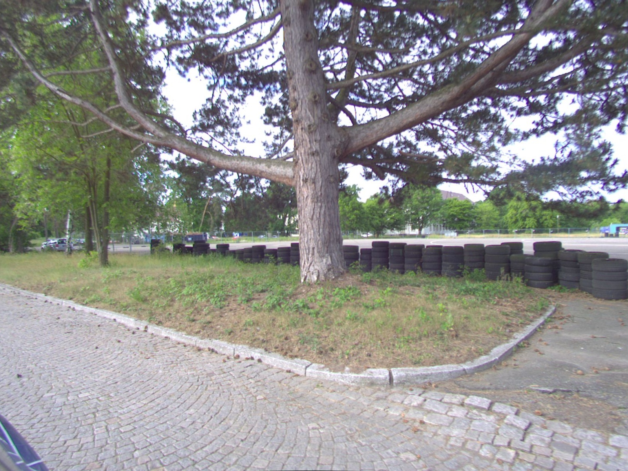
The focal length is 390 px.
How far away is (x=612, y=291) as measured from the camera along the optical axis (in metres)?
8.10

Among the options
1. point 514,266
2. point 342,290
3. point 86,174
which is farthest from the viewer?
point 86,174

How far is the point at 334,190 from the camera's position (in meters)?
7.86

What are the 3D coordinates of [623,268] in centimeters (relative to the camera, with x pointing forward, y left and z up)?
(798, -629, -65)

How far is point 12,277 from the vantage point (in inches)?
556

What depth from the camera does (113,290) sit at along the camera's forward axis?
390 inches

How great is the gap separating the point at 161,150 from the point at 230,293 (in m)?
8.28

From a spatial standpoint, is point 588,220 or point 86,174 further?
point 86,174

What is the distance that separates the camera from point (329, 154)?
7.76 meters

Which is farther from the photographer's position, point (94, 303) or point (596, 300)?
point (94, 303)

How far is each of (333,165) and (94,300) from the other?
6146 mm

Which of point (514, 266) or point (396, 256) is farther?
point (396, 256)

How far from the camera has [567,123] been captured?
19.0 feet

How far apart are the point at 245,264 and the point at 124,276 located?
16.5 feet

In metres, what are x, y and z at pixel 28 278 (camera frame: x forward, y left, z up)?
(13.45, 9.85, -1.42)

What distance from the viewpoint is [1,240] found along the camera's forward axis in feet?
109

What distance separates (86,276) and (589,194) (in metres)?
15.0

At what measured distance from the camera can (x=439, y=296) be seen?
672 centimetres

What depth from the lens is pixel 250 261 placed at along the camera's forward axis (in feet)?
48.4

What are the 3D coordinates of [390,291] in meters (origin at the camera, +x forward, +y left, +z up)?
(7.15, -1.40, -0.99)

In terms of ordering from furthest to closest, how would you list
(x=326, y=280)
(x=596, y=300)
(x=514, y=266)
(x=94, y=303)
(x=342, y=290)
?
(x=514, y=266)
(x=94, y=303)
(x=596, y=300)
(x=326, y=280)
(x=342, y=290)

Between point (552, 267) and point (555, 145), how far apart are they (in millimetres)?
3618

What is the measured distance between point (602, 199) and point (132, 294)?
11.6 meters
